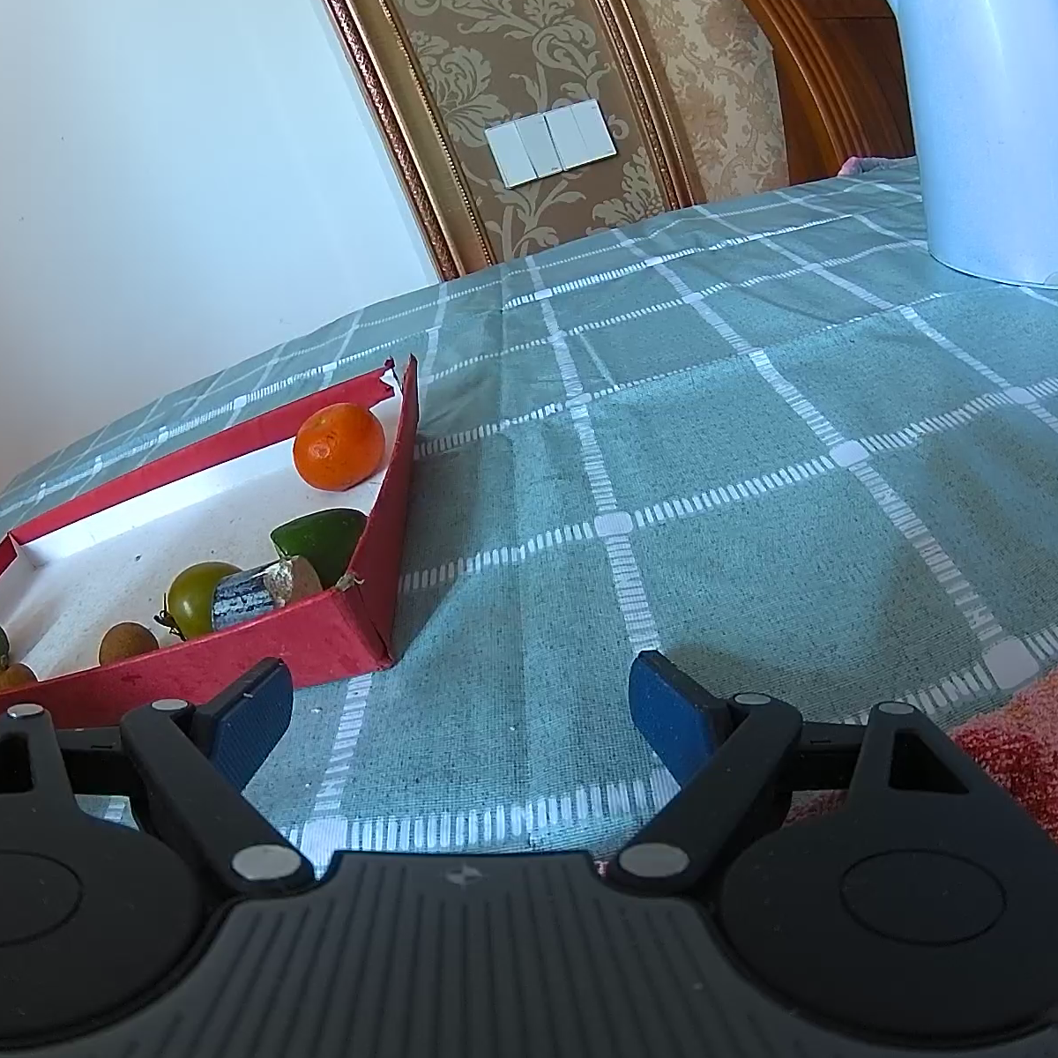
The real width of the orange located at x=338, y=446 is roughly 4.6 centimetres.
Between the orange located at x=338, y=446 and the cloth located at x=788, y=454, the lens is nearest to the cloth.
